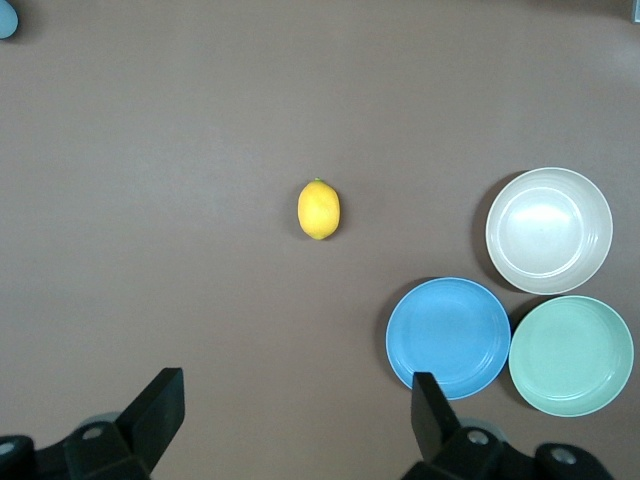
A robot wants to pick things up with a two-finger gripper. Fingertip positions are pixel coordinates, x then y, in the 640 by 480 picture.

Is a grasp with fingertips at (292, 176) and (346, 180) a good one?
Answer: No

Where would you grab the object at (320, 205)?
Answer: [[291, 210], [344, 210]]

